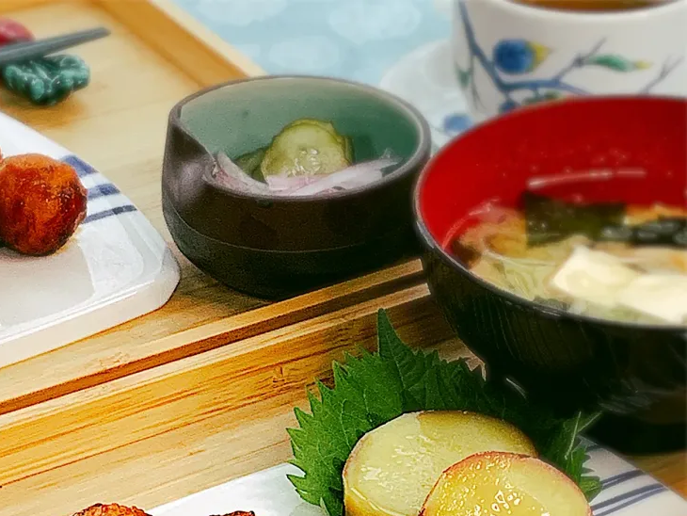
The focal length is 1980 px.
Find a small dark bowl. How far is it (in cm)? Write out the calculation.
Position in the image: (290, 222)
Edge pixels: (162, 192), (414, 179)
Span in the image = √((414 - 162)² + (192 - 179)²) = 252 px
True span ≈ 7.9 cm
Depth = focal length · true span / span in the image = 1980 · 7.9 / 252 = 62.1 cm
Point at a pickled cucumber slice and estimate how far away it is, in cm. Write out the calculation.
Position in the image: (307, 151)
Edge pixels: (263, 157), (350, 143)
Span in the image = √((350 - 263)² + (157 - 143)²) = 88 px
True span ≈ 2.9 cm
Depth = focal length · true span / span in the image = 1980 · 2.9 / 88 = 65.2 cm
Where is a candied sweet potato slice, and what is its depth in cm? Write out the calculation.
Position in the image: (414, 464)
Edge pixels: (346, 506), (504, 421)
Span in the image = √((504 - 346)² + (506 - 421)²) = 179 px
True span ≈ 4.9 cm
Depth = focal length · true span / span in the image = 1980 · 4.9 / 179 = 54.2 cm
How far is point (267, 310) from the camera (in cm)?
61.5
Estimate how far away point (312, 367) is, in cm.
60.8
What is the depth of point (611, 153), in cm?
64.0
